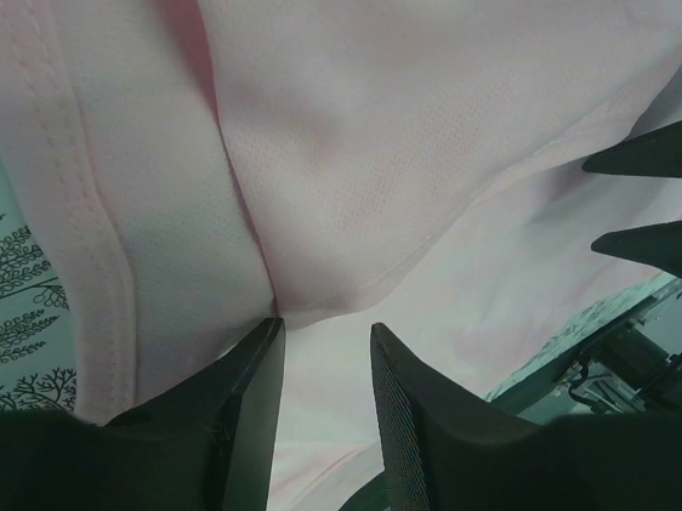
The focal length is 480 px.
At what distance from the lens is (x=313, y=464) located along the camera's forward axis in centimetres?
25.9

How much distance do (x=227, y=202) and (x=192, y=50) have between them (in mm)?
36

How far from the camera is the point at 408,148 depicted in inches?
5.40

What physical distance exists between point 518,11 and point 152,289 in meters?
0.121

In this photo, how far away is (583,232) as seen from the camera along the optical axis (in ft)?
0.948

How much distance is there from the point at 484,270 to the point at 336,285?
0.118 metres

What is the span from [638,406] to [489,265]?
468 millimetres

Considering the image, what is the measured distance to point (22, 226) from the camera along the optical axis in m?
0.086

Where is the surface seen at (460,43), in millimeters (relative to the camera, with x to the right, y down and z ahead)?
(31, -56, 128)

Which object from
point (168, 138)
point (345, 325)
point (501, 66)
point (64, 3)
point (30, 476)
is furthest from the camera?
point (345, 325)

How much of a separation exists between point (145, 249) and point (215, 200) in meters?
0.020

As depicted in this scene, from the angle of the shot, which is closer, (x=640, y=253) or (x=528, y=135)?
(x=528, y=135)

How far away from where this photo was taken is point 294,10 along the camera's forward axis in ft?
0.309

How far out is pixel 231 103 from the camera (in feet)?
0.326

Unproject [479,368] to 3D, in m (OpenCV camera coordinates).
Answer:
(0.100, 0.081, 0.342)

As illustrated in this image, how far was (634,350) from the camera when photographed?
22.78 inches

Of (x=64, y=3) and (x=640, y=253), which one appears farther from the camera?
(x=640, y=253)

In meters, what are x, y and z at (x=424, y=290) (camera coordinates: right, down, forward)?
(0.037, 0.016, 0.212)

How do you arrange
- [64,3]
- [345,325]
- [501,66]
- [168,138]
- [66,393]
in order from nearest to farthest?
[64,3], [168,138], [66,393], [501,66], [345,325]

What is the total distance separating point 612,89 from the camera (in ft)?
0.515

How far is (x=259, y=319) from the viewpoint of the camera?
0.148 meters

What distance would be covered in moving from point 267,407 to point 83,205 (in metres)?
0.056

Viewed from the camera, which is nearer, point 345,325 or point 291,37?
point 291,37
